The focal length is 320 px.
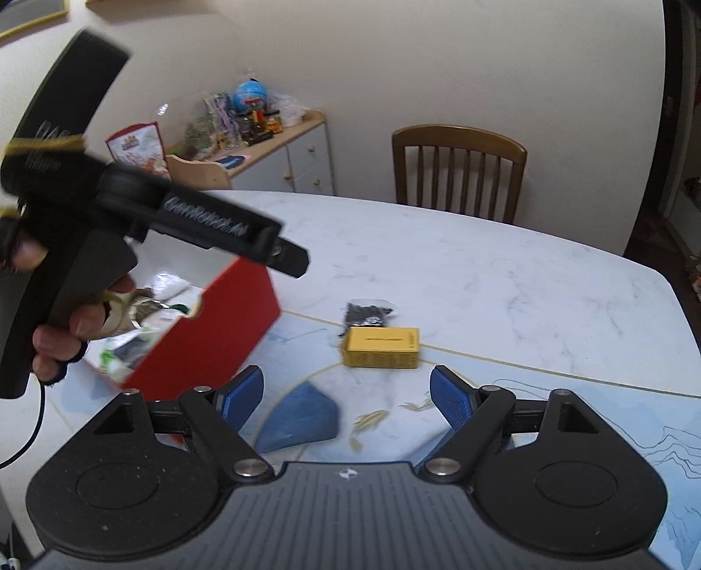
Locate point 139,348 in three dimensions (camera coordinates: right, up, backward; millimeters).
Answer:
(-212, -56, -280)

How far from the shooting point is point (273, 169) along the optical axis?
923 mm

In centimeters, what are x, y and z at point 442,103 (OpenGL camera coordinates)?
(32.5, 65.4, -95.0)

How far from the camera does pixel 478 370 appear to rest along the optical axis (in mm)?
314

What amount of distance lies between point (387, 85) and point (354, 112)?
0.577 ft

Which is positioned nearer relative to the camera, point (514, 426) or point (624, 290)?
point (514, 426)

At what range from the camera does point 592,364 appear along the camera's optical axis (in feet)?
0.955

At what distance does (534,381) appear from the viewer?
291 millimetres

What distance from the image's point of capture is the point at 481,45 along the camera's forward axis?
75.0 centimetres

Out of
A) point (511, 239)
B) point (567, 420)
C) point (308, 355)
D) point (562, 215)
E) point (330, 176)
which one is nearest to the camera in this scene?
point (567, 420)

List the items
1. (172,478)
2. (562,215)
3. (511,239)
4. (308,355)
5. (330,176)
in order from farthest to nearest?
(330,176), (562,215), (511,239), (308,355), (172,478)

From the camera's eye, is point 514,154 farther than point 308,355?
Yes

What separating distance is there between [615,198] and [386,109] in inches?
37.03

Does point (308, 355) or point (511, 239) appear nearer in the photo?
point (308, 355)

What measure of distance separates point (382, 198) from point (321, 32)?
0.729m

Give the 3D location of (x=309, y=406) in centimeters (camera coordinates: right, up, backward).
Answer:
(-3.7, -11.0, -30.5)

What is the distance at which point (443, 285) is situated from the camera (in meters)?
0.418

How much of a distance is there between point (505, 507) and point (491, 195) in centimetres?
113.7

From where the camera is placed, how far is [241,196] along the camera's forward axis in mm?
702

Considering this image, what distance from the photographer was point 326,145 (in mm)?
1210

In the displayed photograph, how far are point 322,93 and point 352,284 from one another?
0.991 meters

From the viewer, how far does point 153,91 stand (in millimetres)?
733

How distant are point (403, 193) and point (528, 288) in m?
0.811
